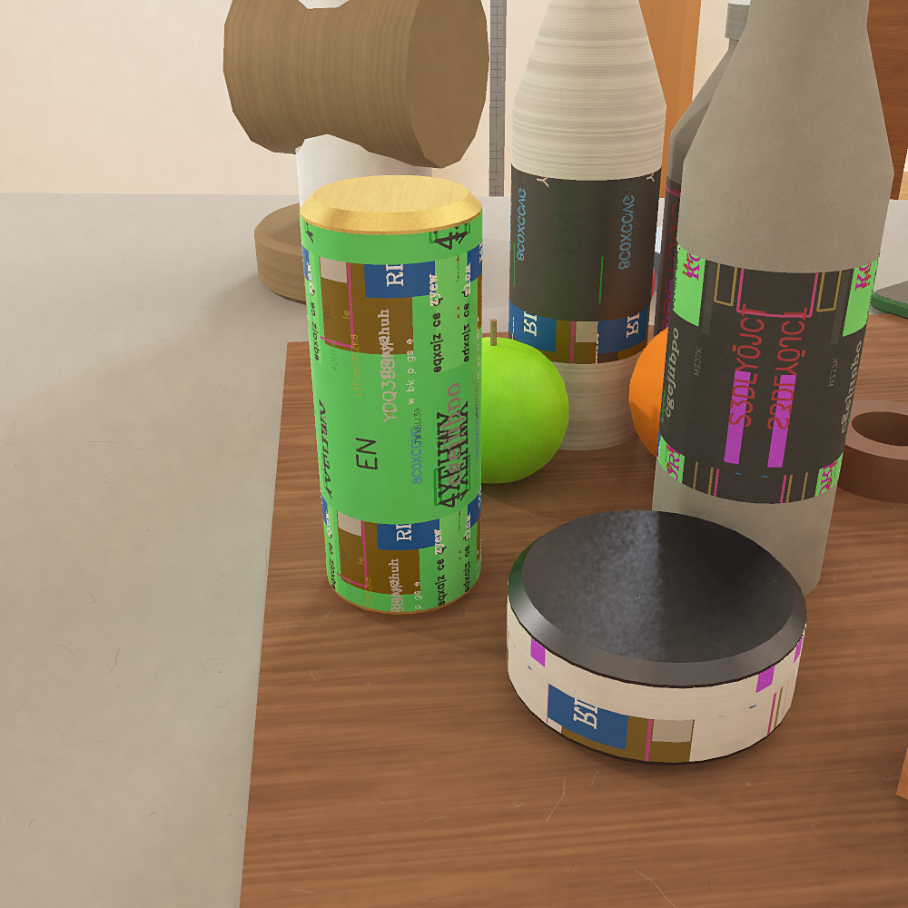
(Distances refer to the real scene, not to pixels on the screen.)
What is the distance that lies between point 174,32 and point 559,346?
126.21 inches

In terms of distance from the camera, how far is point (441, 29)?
1.876ft

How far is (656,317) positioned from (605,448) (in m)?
0.07

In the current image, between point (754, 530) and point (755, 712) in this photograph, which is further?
point (754, 530)

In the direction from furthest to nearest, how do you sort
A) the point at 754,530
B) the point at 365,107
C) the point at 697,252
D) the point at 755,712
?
the point at 365,107 > the point at 754,530 > the point at 697,252 > the point at 755,712

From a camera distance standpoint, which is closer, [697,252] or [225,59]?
[697,252]

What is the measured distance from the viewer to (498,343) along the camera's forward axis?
1.342ft

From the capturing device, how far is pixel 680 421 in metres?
0.34

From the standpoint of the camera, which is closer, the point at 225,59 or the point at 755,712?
the point at 755,712

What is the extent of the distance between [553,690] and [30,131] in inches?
131.00

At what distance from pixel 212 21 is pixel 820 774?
3.43 meters

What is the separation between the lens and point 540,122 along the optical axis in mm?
395

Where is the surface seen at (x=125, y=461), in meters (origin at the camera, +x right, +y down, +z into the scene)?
(-0.140, 0.003, 0.446)

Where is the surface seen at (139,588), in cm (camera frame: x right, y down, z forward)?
(-10.9, 4.7, 36.3)

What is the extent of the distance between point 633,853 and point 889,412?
254mm

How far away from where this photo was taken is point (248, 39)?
581mm

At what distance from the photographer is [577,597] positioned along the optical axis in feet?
0.97

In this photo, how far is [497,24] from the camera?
8.338 feet

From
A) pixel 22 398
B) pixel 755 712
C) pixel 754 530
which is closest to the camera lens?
pixel 755 712

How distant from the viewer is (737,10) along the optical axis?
16.41 inches

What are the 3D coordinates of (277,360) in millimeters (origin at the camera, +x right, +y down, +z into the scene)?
(-92, -48, 544)

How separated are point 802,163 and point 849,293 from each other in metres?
0.04

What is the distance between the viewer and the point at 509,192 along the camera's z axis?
4015 millimetres
